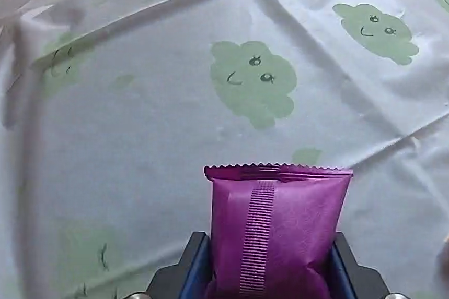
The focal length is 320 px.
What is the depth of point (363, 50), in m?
0.178
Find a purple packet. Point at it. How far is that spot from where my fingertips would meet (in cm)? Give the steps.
Where the fingertips would meet: at (266, 238), depth ≈ 13.1 cm
Purple packet: at (275, 215), depth ≈ 9.8 cm
Ahead = object depth - fingertip depth = 9.8 - 13.1 = -3.3 cm
Right of the fingertips ≈ 0.3 cm
Down from the fingertips ≈ -1.6 cm
Total distance = sqrt(ahead^2 + right^2 + down^2) = sqrt((-3.3)^2 + 0.3^2 + (-1.6)^2) = 3.7 cm
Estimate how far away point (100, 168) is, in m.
0.143
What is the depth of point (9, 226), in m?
0.132
